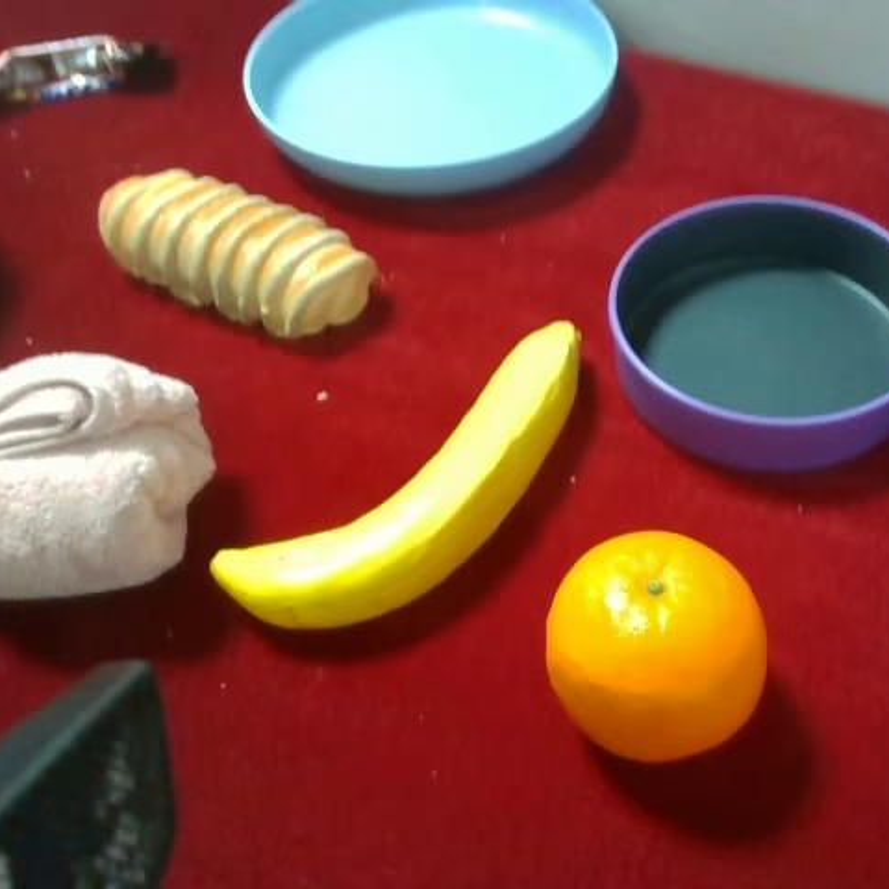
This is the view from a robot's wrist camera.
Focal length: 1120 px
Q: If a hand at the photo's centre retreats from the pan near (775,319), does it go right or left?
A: left
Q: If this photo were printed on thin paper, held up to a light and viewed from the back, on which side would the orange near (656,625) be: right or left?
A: left
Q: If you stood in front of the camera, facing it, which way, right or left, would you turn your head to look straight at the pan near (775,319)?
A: left
